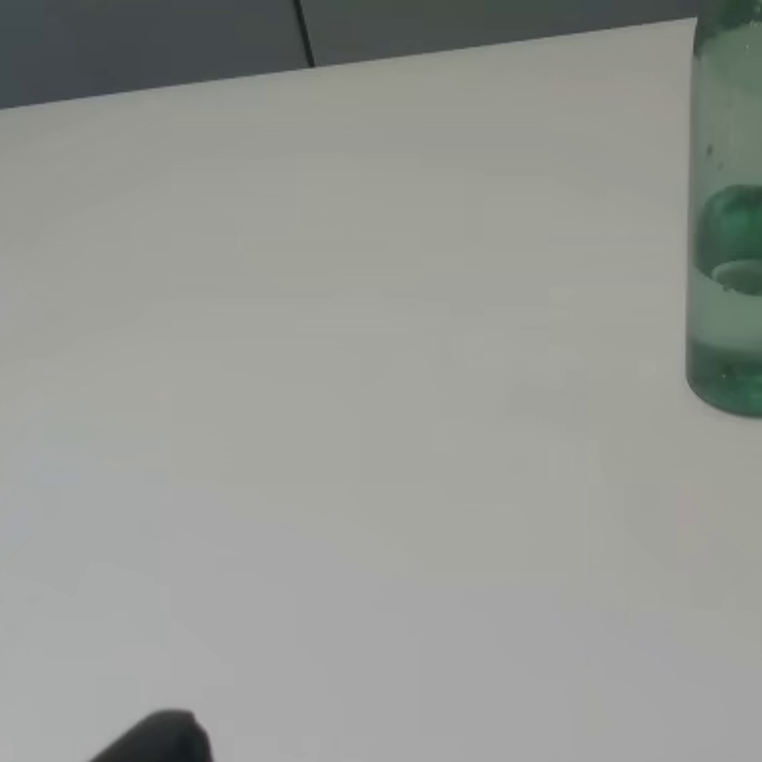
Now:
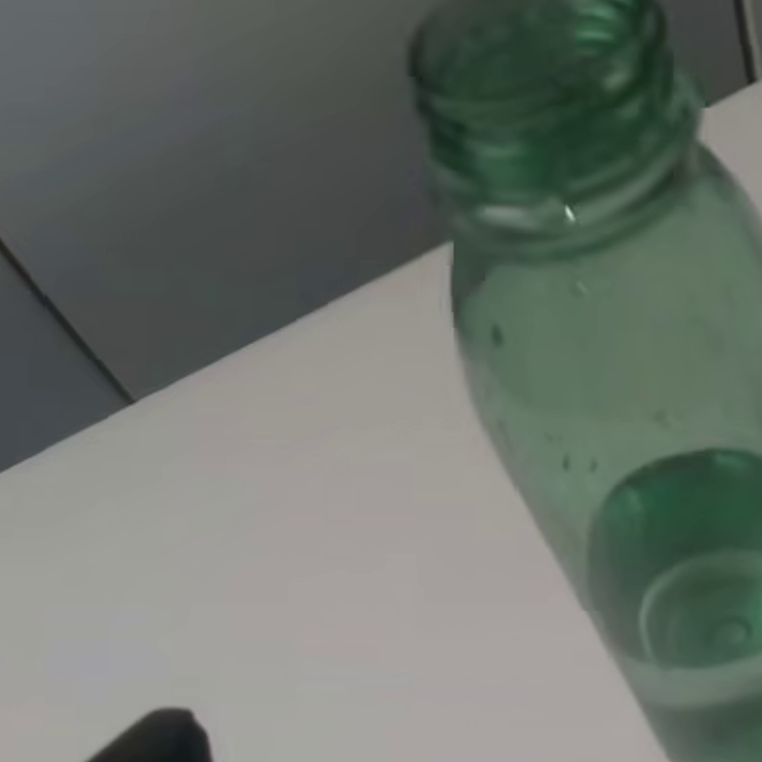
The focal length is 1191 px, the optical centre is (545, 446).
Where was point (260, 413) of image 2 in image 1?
[448, 98]
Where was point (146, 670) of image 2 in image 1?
[331, 235]
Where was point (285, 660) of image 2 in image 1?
[435, 259]
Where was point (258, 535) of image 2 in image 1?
[430, 177]
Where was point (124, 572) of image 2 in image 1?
[325, 169]
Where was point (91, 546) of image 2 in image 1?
[301, 145]
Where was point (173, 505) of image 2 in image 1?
[369, 138]
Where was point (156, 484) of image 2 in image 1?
[358, 120]
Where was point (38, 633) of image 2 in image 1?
[252, 187]
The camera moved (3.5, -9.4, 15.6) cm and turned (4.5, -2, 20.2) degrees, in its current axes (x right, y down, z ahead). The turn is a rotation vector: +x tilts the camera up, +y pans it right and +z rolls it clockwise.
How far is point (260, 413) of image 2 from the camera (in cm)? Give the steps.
Same point in image 1: (448, 98)
Lens distortion: small
Without the rotation = (448, 98) rotated by (-4.5, 2, -20.2) degrees = (395, 243)
Parallax in y = 243 - 413 = -170 px
Pixels from centre = 243 - 446 = -203 px
Depth = (focal length · move down - pixels from centre · move ahead) / parallax = (1191 · (-9.4) - (-203) · 15.6) / (-170) = (-11195.4 - (-3166.8)) / (-170) = -8028.6 / (-170) = 47.2 cm
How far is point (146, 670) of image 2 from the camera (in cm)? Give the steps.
Same point in image 1: (331, 235)
Lens distortion: small
Without the rotation = (331, 235) rotated by (-4.5, 2, -20.2) degrees = (332, 408)
Parallax in y = 408 - 670 = -262 px
Pixels from centre = 408 - 446 = -38 px
Depth = (focal length · move down - pixels from centre · move ahead) / parallax = (1191 · (-9.4) - (-38) · 15.6) / (-262) = (-11195.4 - (-592.8)) / (-262) = -10602.6 / (-262) = 40.5 cm
